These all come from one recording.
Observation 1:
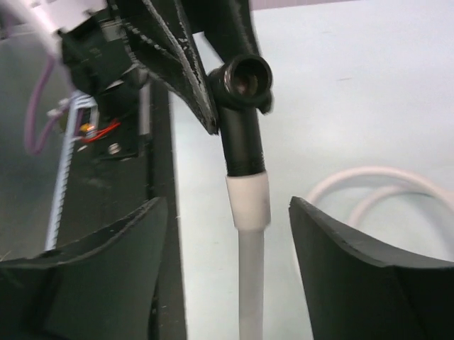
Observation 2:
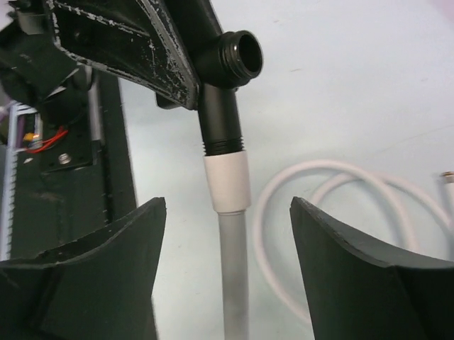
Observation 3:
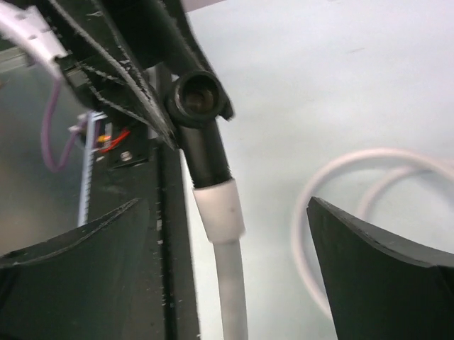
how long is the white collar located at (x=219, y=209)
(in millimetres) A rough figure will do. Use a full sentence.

Tip to tip, the white collar located at (x=219, y=209) measures about 29mm.

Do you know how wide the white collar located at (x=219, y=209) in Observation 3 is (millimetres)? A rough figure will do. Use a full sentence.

The span of the white collar located at (x=219, y=209) in Observation 3 from edge to edge is 20mm.

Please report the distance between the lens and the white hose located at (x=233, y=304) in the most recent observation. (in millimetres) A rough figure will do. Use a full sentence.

The estimated depth of the white hose located at (x=233, y=304) in the most recent observation from the camera is 144mm.

